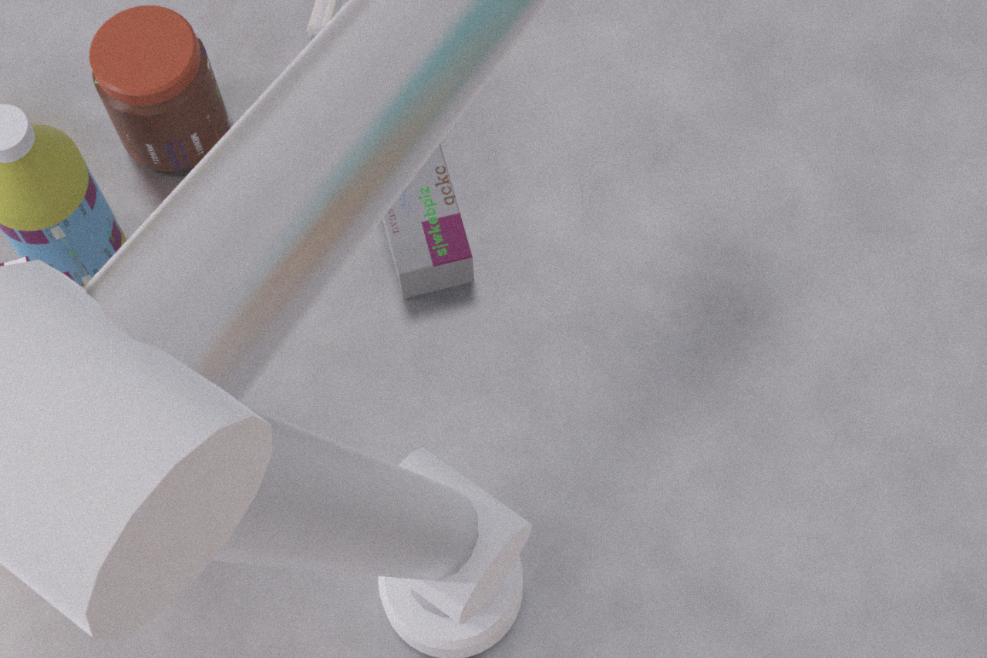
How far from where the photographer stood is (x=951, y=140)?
976 millimetres

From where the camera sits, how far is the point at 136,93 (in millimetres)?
890

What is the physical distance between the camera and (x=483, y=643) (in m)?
0.824

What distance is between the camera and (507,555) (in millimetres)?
743

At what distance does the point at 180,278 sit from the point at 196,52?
58.1 centimetres

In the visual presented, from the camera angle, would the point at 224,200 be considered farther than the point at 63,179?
No

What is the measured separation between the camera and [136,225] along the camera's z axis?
961 mm

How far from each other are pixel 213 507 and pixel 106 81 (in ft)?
1.975

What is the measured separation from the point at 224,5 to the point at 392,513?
0.585m

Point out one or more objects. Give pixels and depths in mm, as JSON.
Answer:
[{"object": "jar", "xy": [158, 87], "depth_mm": 890}]

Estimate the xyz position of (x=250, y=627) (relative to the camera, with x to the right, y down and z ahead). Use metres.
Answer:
(-0.142, 0.174, 0.854)

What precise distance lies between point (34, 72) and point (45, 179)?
208 mm

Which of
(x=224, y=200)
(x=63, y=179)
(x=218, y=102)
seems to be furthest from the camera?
(x=218, y=102)

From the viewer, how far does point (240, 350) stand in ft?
1.178

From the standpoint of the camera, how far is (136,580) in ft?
1.095

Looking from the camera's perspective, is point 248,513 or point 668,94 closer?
point 248,513

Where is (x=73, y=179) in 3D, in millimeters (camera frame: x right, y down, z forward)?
(-243, -86, 847)

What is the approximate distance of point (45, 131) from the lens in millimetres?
843
